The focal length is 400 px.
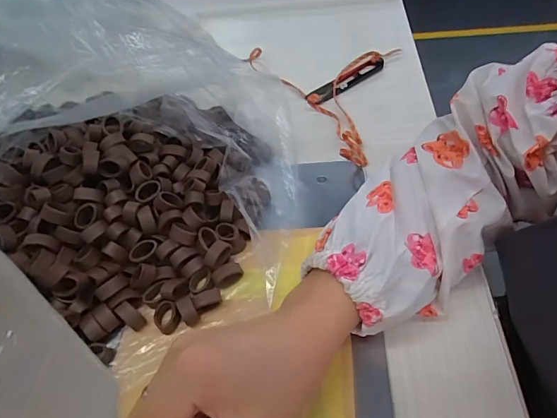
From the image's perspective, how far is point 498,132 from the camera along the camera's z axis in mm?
243

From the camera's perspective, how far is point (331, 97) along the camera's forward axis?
43.9 cm

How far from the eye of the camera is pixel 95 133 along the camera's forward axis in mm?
357

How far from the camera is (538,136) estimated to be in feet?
0.706

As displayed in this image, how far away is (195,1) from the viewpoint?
59.8 centimetres

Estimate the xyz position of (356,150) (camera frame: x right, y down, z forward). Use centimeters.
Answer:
(7.5, -5.6, 37.5)

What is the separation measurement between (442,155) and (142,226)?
0.222 m

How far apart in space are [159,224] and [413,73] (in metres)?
0.332

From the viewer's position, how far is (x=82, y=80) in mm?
387

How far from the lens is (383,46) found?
540 millimetres

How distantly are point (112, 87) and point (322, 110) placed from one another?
203 millimetres

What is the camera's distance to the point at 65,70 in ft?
1.250

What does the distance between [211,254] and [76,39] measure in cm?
21.9

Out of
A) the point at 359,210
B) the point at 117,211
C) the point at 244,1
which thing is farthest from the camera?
the point at 244,1

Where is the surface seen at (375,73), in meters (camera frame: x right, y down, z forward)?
(0.114, -0.159, 0.454)

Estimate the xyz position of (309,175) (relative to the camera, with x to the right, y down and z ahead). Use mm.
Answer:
(31, -33, 382)

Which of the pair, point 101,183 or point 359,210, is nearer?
point 359,210

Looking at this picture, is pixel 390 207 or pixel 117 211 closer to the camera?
pixel 390 207

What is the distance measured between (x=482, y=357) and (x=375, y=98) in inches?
11.05

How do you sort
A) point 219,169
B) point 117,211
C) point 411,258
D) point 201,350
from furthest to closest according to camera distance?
point 219,169 > point 117,211 > point 411,258 > point 201,350

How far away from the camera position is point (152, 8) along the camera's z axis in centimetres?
34.6

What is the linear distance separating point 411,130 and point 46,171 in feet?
1.033

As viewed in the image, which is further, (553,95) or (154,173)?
(154,173)
